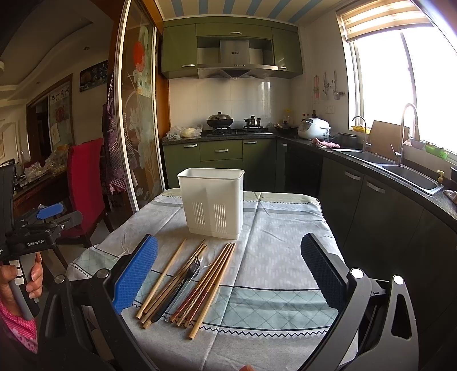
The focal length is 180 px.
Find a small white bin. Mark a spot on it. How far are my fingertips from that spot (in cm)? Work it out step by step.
Where the fingertips would meet: at (228, 237), depth ≈ 12.9 cm
Small white bin: at (211, 193), depth ≈ 37.0 cm
Forward = object depth − fingertip depth = 37.0 − 12.9 = 24.1 cm
Right of the fingertips ≈ -3.3 cm
Down from the fingertips ≈ -2.5 cm
Total distance = √(forward² + right² + down²) = √(24.1² + (-3.3)² + (-2.5)²) = 24.5 cm
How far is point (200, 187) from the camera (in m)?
0.371
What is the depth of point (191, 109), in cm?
214.3
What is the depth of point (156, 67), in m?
1.508
